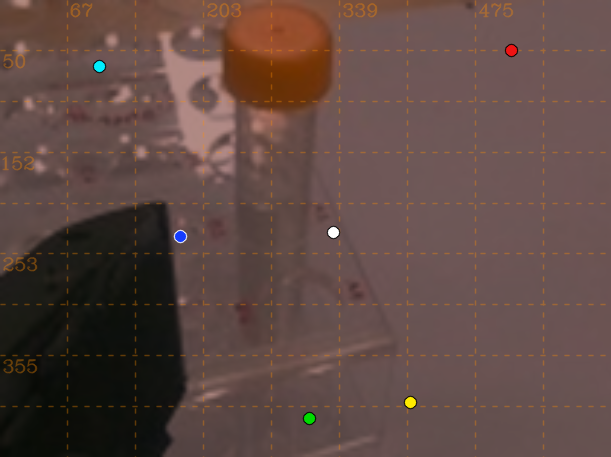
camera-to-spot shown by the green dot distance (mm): 197
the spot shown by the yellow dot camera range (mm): 253
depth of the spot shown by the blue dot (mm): 201
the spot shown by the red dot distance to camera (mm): 381
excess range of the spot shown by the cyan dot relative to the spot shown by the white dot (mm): 43
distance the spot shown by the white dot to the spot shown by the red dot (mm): 214
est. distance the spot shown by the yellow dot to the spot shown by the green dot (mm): 64
